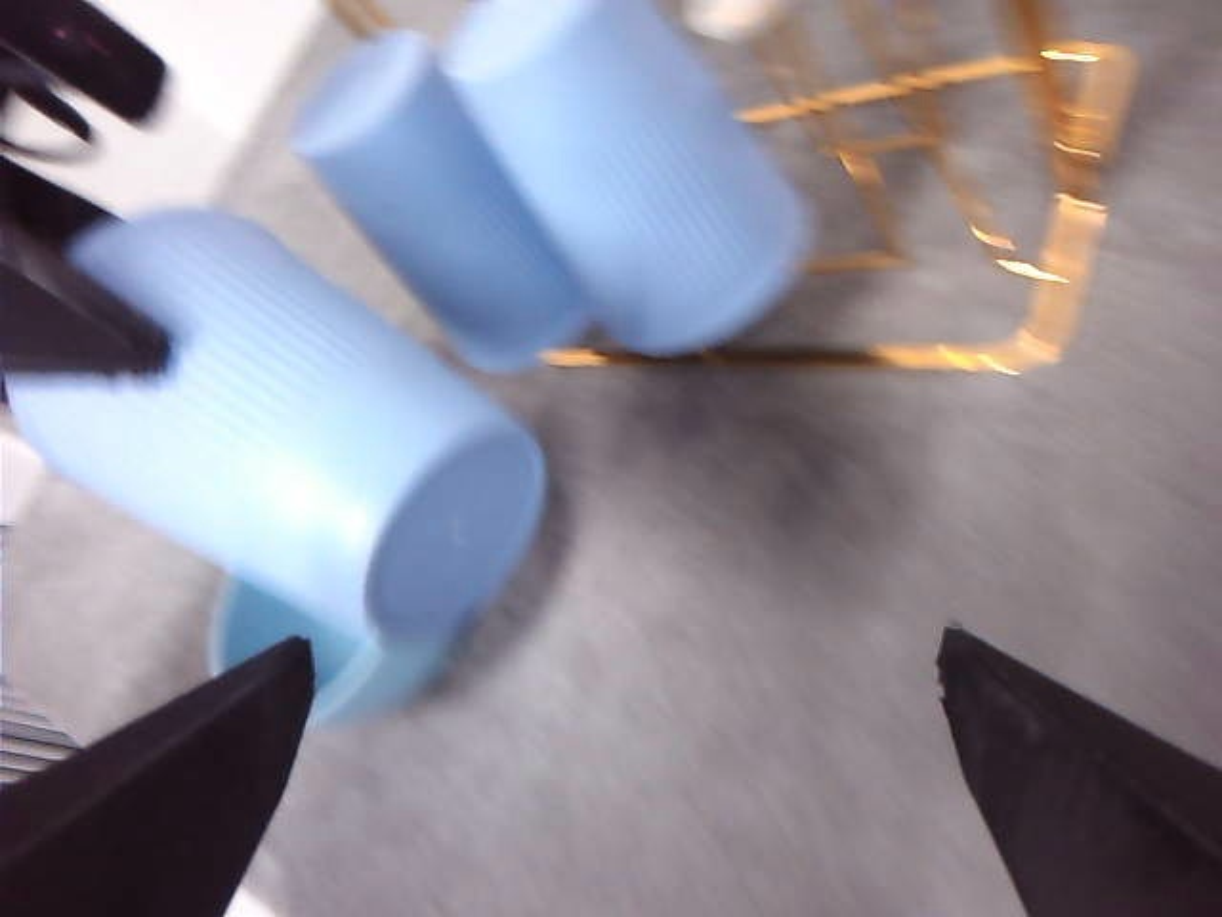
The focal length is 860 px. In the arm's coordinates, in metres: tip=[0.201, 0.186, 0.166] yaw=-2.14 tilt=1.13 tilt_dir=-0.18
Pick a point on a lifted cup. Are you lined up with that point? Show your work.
Lifted cup: pixel (289, 461)
Where the gripper would land if it went straight down: (990, 844)
Error right in the image ≈ -0.083 m
Error up in the image ≈ 0.062 m
Image right, in the arm's axes = (cos(yaw), sin(yaw)) = (cos(-2.14), sin(-2.14)) = (-0.539, -0.842)
Image up, in the arm's axes = (-sin(yaw), cos(yaw)) = (0.842, -0.539)
Move = error right × image right + error up × image up = -0.083 × (-0.539, -0.842) + 0.062 × (0.842, -0.539) = (0.097, 0.036) m
Target = tip + move = (0.201, 0.186) + (0.097, 0.036) = (0.298, 0.222) m
Distance to move = √(0.097² + 0.036²) = 0.103 m
Lined up (within 0.02 m)? 0.103 ≥ 0.02, so no
